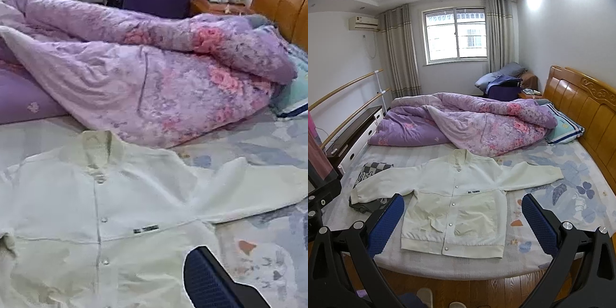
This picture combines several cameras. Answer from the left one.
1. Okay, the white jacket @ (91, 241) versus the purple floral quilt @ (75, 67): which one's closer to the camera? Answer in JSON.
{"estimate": "white jacket"}
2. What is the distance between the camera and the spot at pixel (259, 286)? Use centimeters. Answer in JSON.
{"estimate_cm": 77}
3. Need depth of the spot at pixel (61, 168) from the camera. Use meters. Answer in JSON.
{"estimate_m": 0.94}
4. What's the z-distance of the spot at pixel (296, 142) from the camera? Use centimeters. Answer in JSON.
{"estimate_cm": 122}
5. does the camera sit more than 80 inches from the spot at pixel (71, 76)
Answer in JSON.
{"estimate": false}
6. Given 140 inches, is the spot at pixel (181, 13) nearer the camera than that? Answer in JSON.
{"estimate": true}
